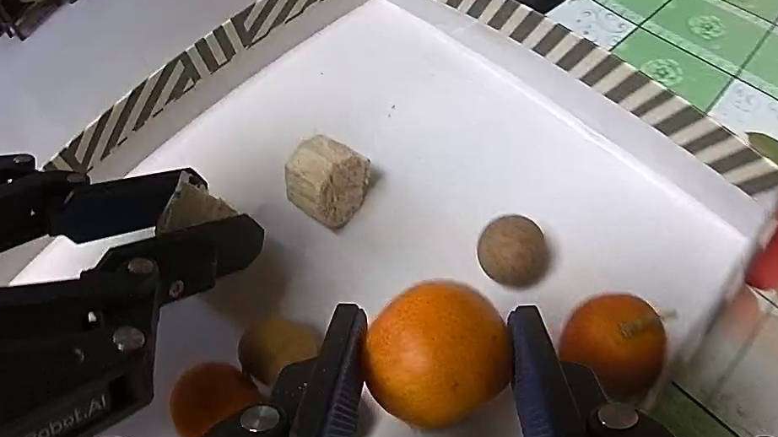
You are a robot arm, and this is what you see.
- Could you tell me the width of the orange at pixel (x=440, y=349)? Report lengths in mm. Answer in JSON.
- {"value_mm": 32}
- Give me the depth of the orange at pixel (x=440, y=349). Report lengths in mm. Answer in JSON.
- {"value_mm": 101}
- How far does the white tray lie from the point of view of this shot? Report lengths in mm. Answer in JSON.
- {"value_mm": 211}
